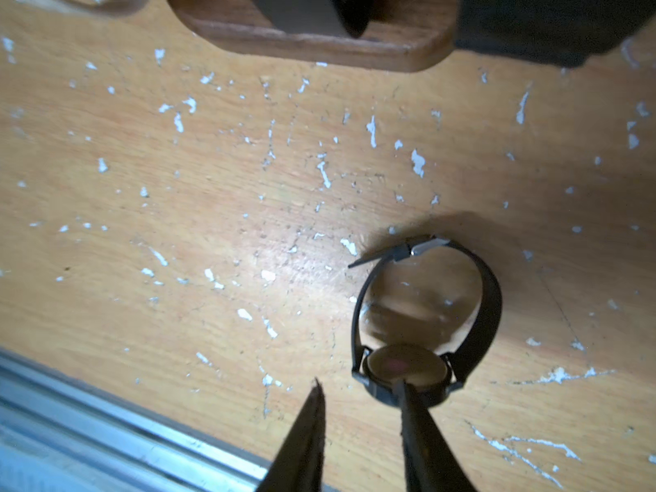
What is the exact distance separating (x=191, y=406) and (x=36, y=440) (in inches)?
5.99

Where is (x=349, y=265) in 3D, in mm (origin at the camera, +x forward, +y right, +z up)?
(140, 12, -9)

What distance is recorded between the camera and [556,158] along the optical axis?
0.103 metres

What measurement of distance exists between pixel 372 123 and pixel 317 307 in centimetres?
9.1

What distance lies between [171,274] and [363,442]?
0.147 meters

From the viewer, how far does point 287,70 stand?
12.7cm

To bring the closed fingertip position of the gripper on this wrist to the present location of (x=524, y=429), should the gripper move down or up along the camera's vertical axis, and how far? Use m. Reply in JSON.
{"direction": "down", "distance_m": 0.038}

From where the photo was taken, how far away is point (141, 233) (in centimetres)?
17.3

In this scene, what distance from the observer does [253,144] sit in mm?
140

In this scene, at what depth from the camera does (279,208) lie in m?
0.144

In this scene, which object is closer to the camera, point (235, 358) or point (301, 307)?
point (301, 307)

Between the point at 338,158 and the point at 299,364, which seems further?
the point at 299,364

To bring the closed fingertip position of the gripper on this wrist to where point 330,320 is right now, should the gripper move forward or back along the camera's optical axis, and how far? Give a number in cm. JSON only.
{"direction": "forward", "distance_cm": 5.5}

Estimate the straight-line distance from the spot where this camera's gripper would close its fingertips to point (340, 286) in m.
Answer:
0.058

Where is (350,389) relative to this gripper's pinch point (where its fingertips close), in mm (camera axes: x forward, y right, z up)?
(62, 3, -26)

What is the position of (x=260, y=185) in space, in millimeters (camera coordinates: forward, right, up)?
(144, -33, 28)

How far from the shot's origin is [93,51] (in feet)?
0.504

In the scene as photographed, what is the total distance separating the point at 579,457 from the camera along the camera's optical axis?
0.414ft

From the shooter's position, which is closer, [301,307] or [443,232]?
[443,232]

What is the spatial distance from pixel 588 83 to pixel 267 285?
16.5cm

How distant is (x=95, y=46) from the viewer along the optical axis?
0.153 meters

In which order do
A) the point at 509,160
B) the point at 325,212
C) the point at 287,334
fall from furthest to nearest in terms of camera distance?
the point at 287,334, the point at 325,212, the point at 509,160

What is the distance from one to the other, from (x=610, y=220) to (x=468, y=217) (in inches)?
2.20

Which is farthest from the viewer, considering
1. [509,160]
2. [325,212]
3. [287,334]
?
[287,334]

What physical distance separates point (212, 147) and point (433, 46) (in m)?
0.111

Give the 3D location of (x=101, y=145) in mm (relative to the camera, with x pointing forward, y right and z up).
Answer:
(166, -124, 52)

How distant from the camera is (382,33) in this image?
0.095 metres
